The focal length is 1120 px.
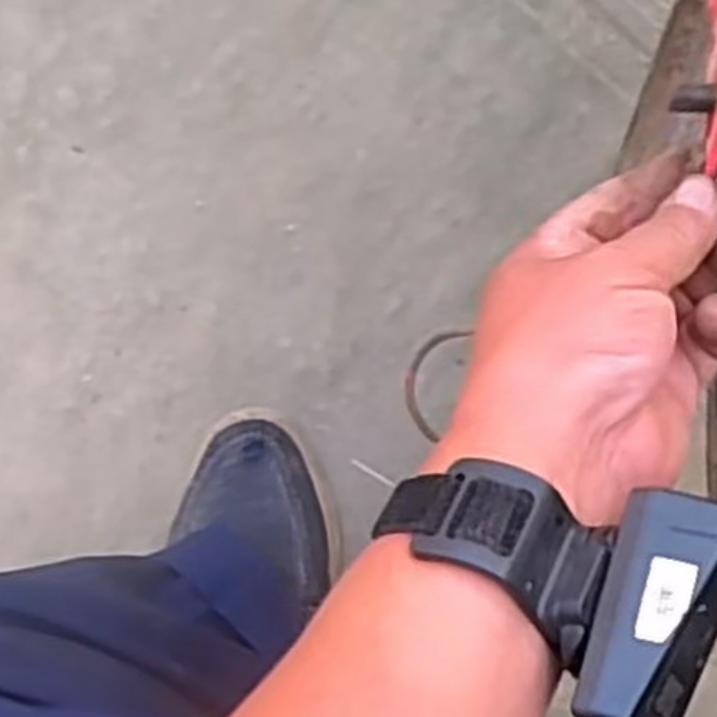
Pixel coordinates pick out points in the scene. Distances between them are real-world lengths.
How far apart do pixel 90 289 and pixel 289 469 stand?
0.572 ft

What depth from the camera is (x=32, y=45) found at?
712mm

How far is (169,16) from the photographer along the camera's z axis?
712 mm

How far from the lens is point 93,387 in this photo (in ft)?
2.380

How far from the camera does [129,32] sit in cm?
71.2

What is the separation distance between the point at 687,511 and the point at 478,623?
0.067m

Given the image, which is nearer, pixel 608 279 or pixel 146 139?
pixel 608 279

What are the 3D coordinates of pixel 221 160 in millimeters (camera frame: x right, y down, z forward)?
(-86, -121, 714)

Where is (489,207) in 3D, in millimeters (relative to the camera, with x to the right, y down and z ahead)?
(81, -91, 707)

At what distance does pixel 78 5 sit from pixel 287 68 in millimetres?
133

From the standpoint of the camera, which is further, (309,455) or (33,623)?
(309,455)

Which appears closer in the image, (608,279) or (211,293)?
(608,279)

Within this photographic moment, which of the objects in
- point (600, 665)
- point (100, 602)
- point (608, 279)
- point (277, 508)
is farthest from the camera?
point (277, 508)

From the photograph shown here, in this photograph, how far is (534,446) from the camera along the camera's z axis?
1.097ft

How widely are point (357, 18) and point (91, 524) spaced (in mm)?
358

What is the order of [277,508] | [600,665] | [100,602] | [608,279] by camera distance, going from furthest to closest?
[277,508] → [100,602] → [608,279] → [600,665]

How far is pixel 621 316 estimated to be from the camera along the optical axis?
34.6 centimetres

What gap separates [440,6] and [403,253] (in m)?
0.145

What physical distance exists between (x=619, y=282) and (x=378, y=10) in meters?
0.401

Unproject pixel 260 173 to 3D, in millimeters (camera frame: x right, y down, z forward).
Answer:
(-61, -113, 712)

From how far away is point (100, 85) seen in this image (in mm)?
715

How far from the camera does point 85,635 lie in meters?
0.407

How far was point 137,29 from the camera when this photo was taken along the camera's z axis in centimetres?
71.2
